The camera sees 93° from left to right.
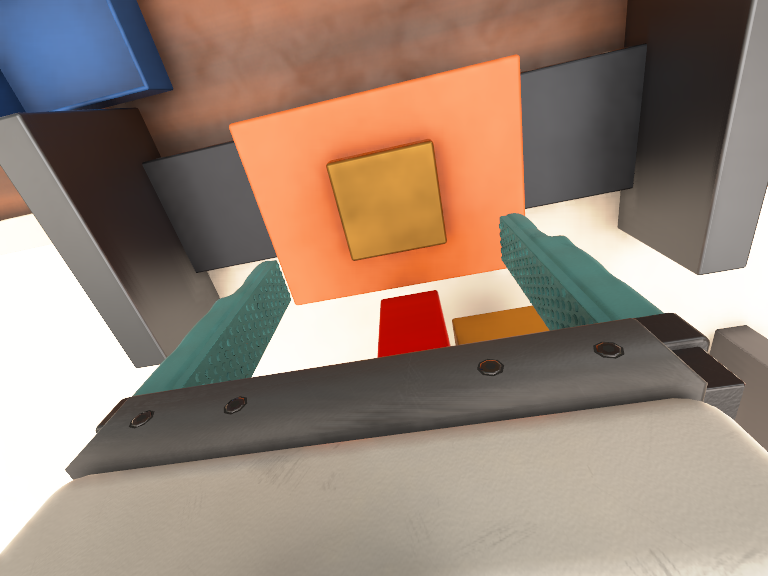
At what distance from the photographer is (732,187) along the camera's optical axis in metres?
0.21

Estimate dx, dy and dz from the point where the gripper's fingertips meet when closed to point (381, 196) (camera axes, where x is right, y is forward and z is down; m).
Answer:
(-0.004, 0.023, -0.038)

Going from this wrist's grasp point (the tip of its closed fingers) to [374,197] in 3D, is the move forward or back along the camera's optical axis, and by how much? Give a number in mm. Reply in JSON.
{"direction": "forward", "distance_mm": 23}

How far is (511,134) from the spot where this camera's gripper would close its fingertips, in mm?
100

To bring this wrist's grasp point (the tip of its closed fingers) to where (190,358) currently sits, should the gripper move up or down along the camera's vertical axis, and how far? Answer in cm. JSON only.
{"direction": "down", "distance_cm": 3.6}

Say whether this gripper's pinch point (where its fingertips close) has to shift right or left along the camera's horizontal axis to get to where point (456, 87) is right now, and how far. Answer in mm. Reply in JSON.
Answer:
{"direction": "right", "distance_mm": 36}

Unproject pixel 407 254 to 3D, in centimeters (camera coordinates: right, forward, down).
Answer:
(1.5, 23.7, -2.2)

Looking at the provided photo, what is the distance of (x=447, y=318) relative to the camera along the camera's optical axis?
373 mm

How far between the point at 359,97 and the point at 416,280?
0.11 metres

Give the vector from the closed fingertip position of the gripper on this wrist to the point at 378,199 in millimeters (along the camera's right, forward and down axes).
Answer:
(-6, 24, -37)

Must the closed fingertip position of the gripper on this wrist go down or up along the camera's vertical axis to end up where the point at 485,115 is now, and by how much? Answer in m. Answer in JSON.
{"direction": "up", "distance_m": 0.080}

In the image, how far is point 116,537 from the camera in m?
0.05

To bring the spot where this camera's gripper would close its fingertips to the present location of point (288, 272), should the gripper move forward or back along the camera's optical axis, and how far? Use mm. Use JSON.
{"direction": "forward", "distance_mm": 60}

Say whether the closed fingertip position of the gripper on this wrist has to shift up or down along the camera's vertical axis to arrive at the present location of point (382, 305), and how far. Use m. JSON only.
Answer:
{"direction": "down", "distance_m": 0.026}

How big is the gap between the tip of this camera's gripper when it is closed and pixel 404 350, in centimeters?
4.9

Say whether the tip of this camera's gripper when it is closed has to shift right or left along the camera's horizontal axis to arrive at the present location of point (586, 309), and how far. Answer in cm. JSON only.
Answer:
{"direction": "right", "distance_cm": 5.0}

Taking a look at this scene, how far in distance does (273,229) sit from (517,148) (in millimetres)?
153

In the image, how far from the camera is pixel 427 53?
0.28 metres

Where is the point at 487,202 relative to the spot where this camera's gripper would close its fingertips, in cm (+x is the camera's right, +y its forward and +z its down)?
(6.0, 3.5, -3.8)

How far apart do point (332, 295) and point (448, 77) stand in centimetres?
14.8
